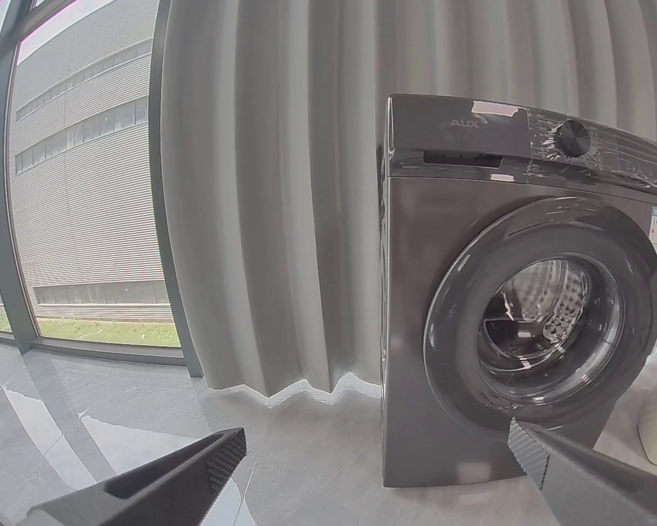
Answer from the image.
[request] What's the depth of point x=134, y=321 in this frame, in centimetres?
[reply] 131.9 cm
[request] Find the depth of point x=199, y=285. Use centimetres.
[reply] 90.2 cm
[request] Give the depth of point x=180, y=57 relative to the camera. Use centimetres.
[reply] 72.9 cm
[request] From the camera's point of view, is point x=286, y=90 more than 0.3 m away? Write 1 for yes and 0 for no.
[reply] 1
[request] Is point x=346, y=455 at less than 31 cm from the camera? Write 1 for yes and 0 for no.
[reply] 0
